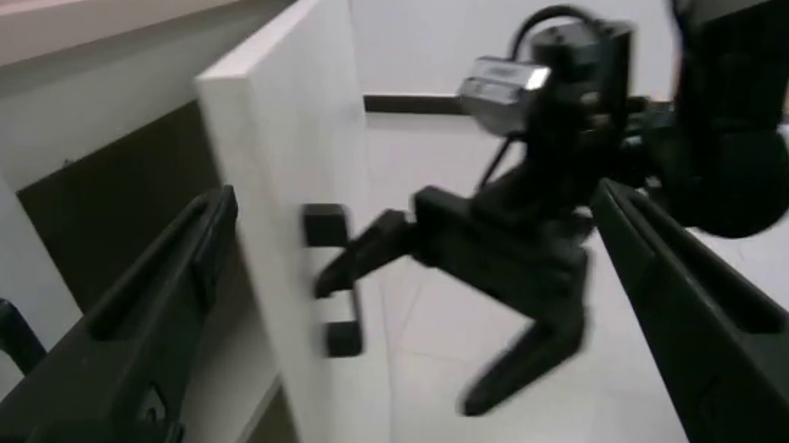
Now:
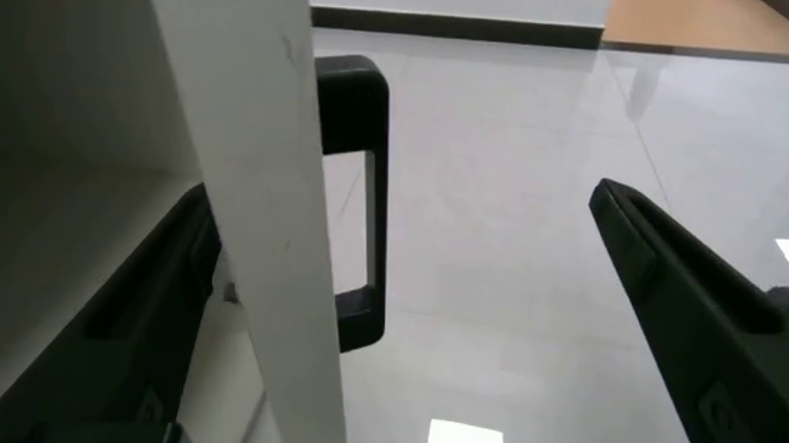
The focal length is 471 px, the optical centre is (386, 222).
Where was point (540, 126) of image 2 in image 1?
hidden
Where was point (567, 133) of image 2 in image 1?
hidden
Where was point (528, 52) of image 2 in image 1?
hidden
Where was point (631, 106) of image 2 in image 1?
hidden
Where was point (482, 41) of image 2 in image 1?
hidden
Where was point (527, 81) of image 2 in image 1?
hidden
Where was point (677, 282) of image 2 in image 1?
on the gripper
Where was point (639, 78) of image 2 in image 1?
hidden
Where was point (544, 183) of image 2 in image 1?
hidden
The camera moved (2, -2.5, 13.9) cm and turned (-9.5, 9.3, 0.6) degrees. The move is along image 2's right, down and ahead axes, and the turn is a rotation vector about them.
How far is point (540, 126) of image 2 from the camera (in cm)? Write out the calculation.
In image 1: hidden, so can't triangulate
Depth: about 125.5 cm
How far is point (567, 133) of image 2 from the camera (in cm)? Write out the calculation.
In image 1: hidden, so can't triangulate
Depth: about 123.5 cm
